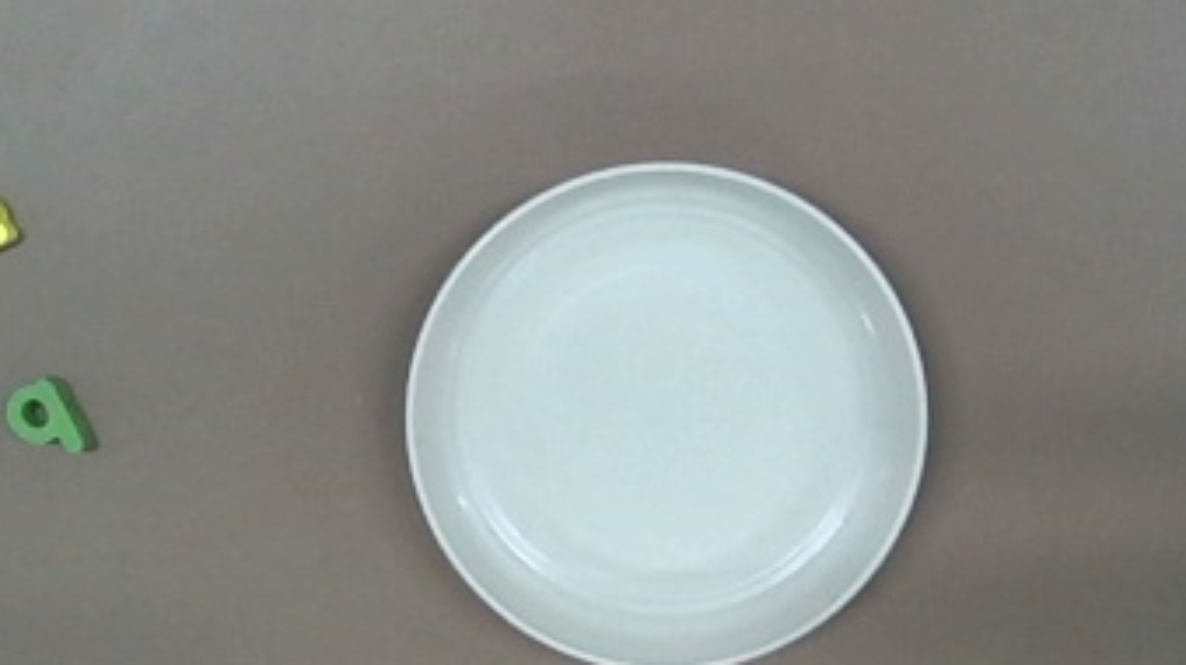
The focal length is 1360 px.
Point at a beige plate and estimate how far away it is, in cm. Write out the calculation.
Position in the image: (669, 411)
Endpoints: (404, 420), (928, 420)
Size in the image = 928 - 404 = 524 px
Actual size ≈ 20.0 cm
Depth = focal length * actual size / size in the image = 1360 * 20.0 / 524 = 51.9 cm
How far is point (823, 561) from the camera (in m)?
0.536
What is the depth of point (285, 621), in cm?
55.9
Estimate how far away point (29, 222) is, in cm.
53.4
